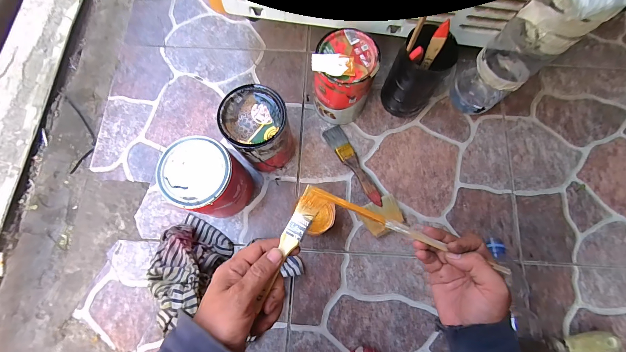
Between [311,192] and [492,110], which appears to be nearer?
[311,192]

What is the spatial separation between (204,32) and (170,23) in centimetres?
8.5

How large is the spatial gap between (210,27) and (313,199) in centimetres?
52.5

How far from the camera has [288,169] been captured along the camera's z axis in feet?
1.694

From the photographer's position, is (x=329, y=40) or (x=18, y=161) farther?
(x=18, y=161)

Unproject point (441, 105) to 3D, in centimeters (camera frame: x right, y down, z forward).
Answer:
(25.9, -14.3, 55.2)

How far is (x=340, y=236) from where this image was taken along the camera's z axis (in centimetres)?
48.5

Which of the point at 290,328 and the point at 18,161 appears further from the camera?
the point at 18,161

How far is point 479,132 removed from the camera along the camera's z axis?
21.31 inches

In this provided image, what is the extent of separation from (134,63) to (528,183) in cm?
83.4

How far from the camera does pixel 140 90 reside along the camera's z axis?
575 millimetres

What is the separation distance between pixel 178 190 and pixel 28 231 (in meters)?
0.395

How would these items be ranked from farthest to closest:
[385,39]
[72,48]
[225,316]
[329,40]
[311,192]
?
[72,48]
[385,39]
[329,40]
[311,192]
[225,316]

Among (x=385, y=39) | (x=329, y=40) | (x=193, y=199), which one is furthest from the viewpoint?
(x=385, y=39)

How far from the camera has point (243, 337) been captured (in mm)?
232

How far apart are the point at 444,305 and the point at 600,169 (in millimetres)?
481

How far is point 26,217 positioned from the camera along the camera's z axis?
21.30 inches

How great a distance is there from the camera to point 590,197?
51.0cm

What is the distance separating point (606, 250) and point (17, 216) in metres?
1.103

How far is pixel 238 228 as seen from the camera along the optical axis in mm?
489

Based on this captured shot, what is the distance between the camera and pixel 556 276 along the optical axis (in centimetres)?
47.2

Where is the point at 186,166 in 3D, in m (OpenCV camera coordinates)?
(-0.183, -0.013, 0.396)

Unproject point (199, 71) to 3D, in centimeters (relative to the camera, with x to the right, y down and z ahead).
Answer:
(-24.2, -22.2, 58.1)
